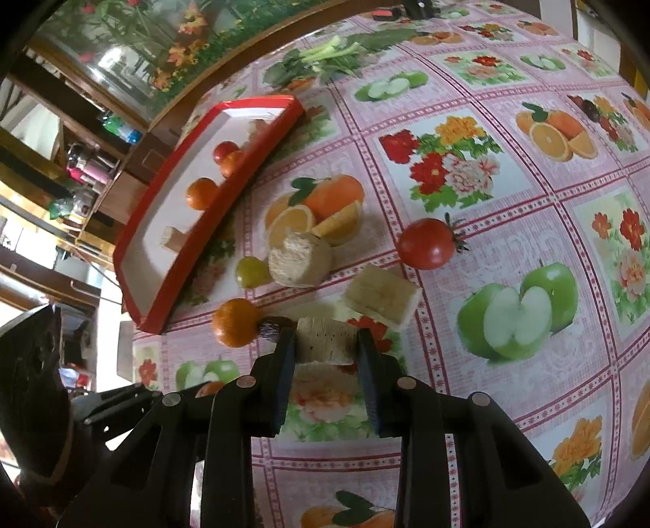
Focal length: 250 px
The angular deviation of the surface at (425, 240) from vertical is 73°.
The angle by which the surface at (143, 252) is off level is 5°.
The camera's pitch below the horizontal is 58°.
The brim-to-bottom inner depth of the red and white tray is 27 millimetres.
